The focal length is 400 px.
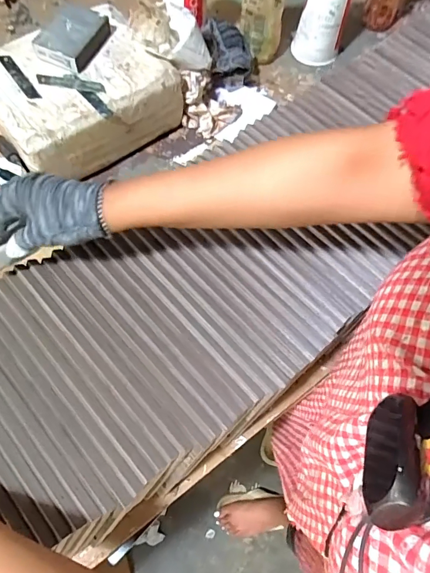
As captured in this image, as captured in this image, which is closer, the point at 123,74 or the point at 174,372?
the point at 174,372

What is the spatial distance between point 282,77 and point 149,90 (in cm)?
30.0

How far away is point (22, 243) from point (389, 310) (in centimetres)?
36.5

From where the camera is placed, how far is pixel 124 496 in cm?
36.3

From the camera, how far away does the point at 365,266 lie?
1.610ft

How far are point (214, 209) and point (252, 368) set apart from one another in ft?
0.561

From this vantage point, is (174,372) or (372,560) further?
(174,372)

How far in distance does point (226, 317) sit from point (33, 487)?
0.864 feet

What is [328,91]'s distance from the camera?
0.631 metres

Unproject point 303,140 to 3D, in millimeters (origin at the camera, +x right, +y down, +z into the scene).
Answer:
(73, -119, 352)

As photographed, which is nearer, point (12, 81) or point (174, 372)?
point (174, 372)

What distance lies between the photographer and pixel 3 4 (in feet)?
2.692

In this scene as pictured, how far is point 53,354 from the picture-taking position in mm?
435

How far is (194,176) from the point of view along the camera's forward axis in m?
0.379

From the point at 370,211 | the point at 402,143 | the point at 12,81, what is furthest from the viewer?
the point at 12,81

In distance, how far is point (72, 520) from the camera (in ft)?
1.151

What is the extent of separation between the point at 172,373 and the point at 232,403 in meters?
0.073

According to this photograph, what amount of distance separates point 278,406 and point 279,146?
0.304 m

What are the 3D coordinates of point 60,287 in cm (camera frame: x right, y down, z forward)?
(-18.3, 0.4, 47.4)

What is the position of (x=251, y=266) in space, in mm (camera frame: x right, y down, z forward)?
(44, -22, 486)

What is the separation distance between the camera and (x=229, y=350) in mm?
438

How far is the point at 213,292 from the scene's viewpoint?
18.53 inches

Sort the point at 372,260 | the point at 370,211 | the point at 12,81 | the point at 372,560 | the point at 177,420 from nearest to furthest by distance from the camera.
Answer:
the point at 372,560 < the point at 370,211 < the point at 177,420 < the point at 372,260 < the point at 12,81
